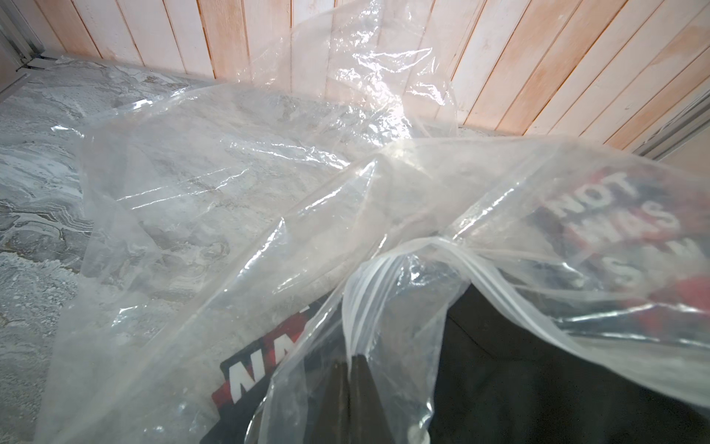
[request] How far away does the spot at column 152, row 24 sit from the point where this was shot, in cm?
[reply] 38.9 cm
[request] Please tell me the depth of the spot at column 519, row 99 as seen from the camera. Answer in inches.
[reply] 18.1 in
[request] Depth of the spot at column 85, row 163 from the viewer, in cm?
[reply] 29.4 cm
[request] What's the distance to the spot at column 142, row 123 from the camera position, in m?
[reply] 0.342 m
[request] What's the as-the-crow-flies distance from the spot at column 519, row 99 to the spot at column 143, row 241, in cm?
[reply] 61.2 cm
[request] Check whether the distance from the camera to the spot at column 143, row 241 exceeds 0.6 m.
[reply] no
